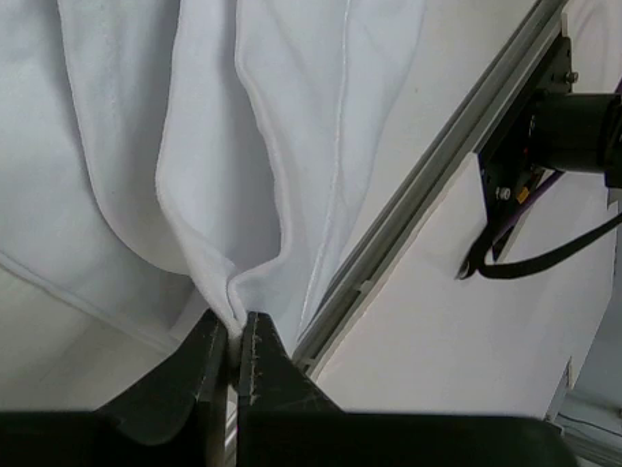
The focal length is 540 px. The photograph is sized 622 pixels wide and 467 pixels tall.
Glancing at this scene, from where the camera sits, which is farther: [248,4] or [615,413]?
[615,413]

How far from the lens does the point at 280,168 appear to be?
7.33 inches

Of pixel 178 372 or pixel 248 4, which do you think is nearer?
pixel 178 372

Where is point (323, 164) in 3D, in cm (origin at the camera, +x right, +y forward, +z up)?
(0.4, 20.2, 2.5)

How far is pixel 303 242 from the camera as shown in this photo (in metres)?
0.184

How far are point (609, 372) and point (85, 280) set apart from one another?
139.6 cm

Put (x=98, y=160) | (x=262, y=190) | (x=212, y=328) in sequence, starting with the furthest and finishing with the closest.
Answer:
(x=262, y=190) > (x=98, y=160) > (x=212, y=328)

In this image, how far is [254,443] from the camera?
3.9 cm

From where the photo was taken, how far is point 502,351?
54.0cm

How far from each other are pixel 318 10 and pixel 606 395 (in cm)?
152.6

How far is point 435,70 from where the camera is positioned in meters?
0.344

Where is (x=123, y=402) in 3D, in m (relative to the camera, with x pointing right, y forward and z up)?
(-0.030, 0.081, -0.027)

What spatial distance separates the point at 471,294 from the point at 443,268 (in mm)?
66

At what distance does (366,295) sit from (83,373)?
0.182m

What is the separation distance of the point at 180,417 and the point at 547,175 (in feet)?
1.642

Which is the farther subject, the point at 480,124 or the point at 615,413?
the point at 615,413

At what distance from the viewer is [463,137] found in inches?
15.31

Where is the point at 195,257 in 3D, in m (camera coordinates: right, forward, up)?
(-0.031, 0.144, -0.007)

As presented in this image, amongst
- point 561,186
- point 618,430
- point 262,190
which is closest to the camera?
point 262,190

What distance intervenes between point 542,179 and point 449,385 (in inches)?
8.03

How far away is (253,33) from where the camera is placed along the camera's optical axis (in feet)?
0.585

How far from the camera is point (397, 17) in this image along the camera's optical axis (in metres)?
0.265

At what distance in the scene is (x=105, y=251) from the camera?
17.9 cm
